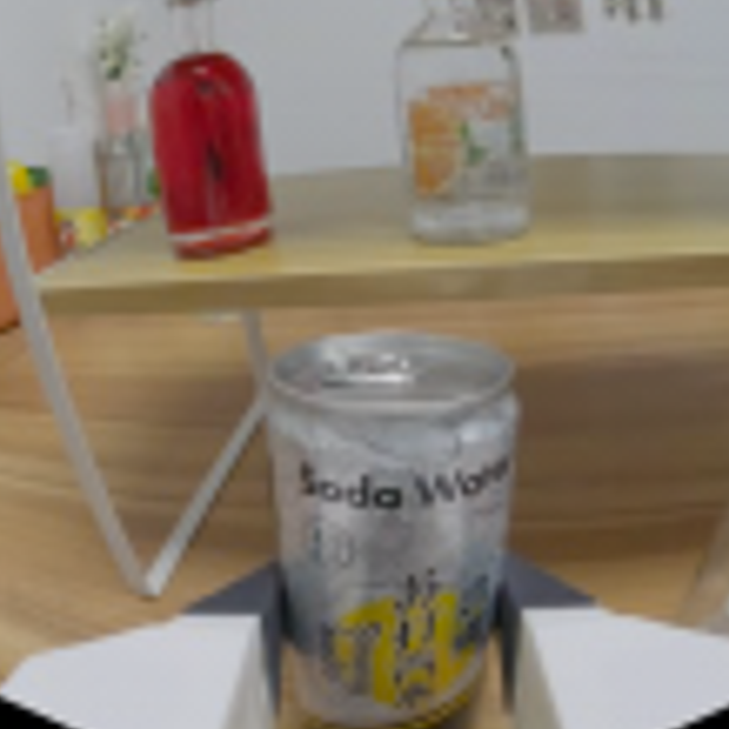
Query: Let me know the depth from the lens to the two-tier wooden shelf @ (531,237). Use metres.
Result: 0.169
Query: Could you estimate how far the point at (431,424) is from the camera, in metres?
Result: 0.097
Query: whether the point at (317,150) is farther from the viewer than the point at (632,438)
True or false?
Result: True.
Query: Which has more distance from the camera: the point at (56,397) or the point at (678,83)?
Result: point at (678,83)
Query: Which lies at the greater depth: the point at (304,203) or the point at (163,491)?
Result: point at (163,491)
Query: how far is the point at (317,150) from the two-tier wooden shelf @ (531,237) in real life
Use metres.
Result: 1.915
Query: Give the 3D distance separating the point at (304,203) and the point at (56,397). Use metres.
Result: 0.139
